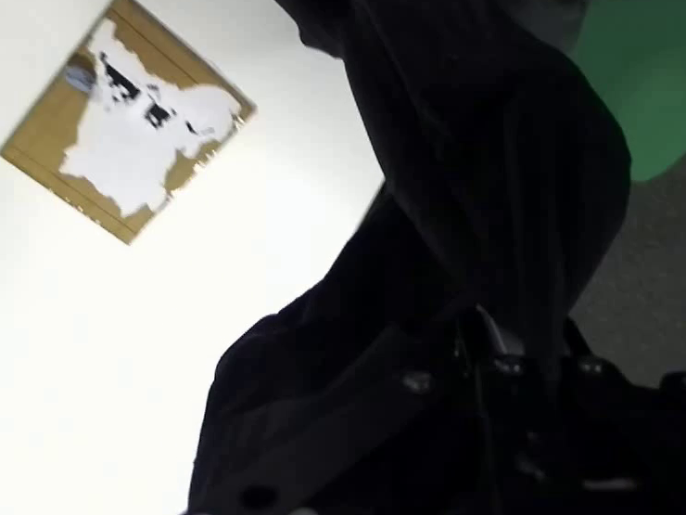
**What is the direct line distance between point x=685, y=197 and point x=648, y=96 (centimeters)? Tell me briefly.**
The distance separating point x=685, y=197 and point x=648, y=96 is roughly 71.9 cm.

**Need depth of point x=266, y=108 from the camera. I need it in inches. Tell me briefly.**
The range from the camera to point x=266, y=108 is 33.3 in.

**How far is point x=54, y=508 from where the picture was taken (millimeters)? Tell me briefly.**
The distance between the lens and point x=54, y=508 is 1300 mm.

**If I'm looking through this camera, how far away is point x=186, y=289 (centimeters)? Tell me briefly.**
Point x=186, y=289 lies at roughly 100.7 cm from the camera.

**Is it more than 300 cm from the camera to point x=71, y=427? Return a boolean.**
false

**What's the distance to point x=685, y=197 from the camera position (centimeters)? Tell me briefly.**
From where the picture was taken, point x=685, y=197 is about 167.9 cm away.

